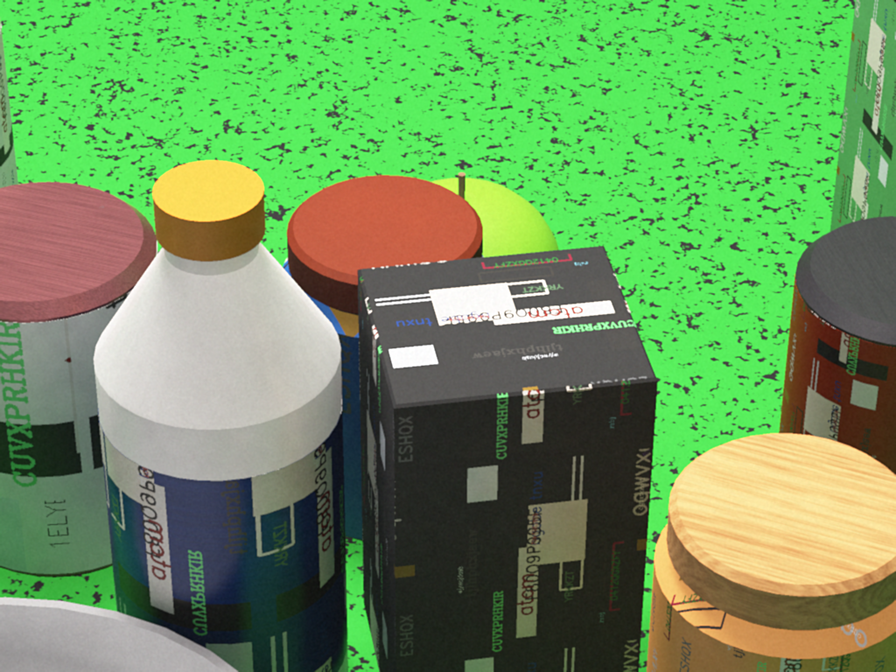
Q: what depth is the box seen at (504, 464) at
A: 0.735 m
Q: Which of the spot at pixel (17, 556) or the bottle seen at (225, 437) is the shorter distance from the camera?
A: The bottle seen at (225, 437)
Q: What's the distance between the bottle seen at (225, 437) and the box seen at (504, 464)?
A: 0.078 m
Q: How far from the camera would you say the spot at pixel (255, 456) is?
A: 0.725 m
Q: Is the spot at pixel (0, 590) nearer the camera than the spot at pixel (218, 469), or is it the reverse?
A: The spot at pixel (218, 469)
